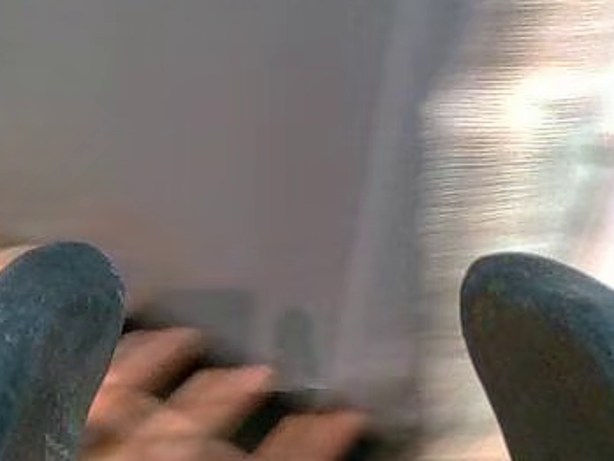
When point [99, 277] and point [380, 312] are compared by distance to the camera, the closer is point [99, 277].
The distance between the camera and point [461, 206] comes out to 10.3 inches.
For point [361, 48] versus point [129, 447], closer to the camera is point [361, 48].
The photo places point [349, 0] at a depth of 9.8 inches.
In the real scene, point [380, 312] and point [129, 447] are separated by 5.5 inches, point to point.
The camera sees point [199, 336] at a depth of 14.9 inches.
